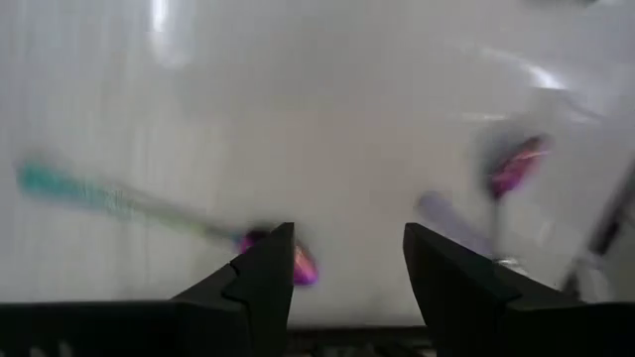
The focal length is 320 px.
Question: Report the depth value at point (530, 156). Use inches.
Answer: Approximately 10.8 inches.

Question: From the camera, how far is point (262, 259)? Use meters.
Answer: Somewhere near 0.077 meters.

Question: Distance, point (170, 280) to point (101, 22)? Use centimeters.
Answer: Estimated: 18.1 centimeters.

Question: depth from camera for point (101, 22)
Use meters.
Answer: Roughly 0.177 meters.

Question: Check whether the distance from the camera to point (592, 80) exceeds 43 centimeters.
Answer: No.

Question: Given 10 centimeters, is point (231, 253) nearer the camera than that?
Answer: No.

